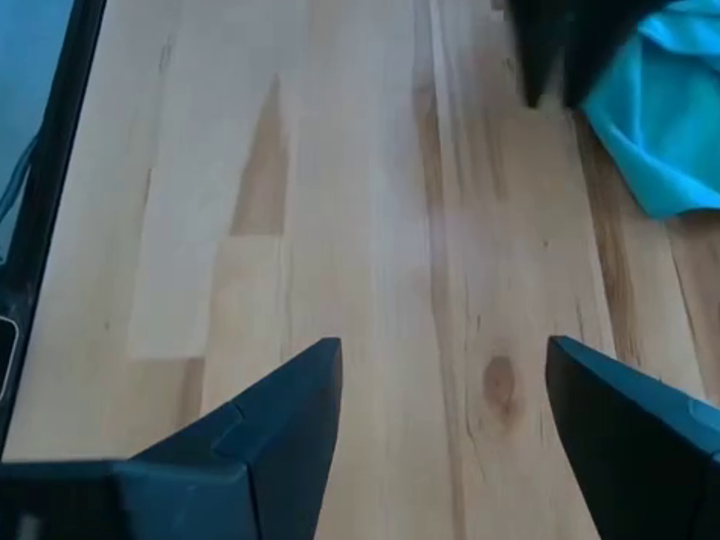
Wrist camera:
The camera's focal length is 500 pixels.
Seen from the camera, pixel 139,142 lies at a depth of 31.8 cm.
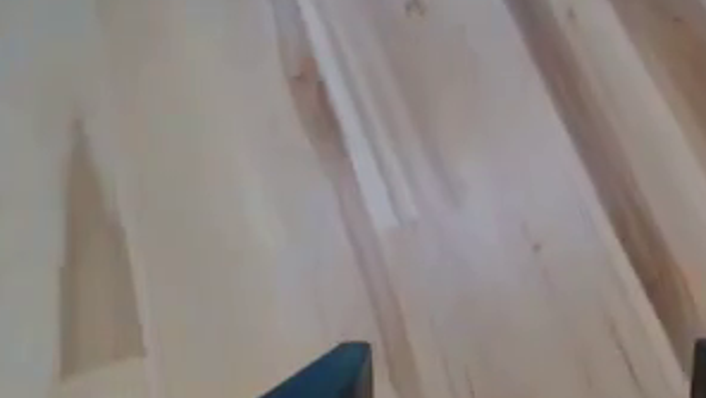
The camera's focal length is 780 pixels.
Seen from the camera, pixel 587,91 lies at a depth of 32.0 cm.
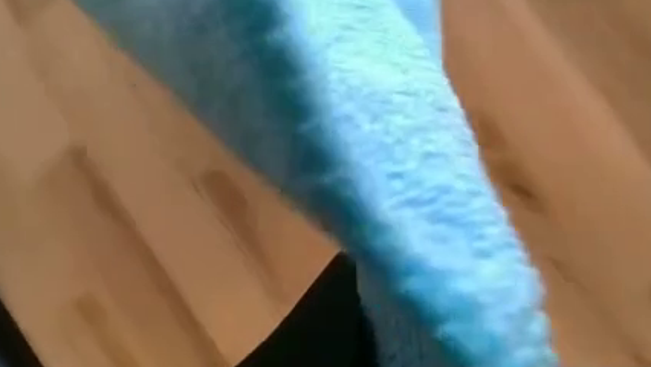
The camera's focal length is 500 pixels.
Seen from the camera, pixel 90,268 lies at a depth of 26.7 cm.
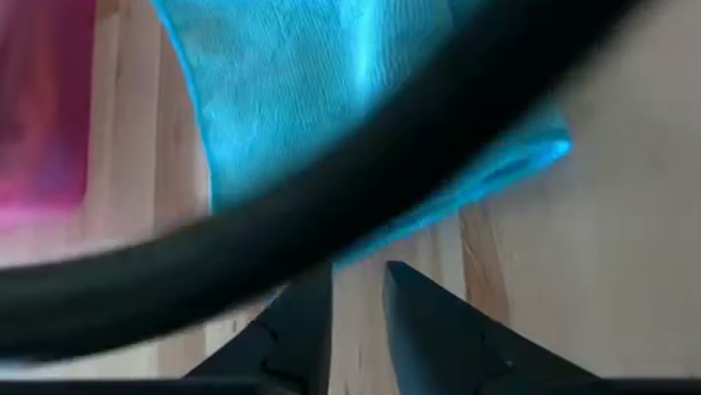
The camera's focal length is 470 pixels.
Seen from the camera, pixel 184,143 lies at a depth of 26.2 cm.
